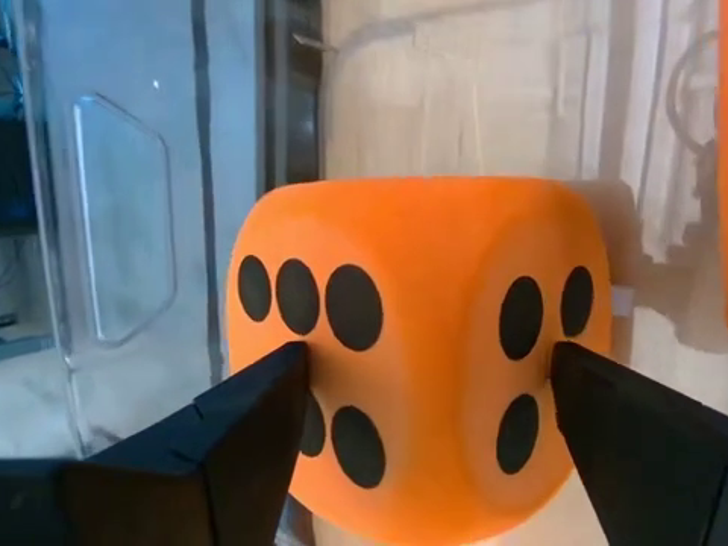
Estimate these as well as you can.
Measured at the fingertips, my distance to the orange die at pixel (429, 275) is 28 mm.
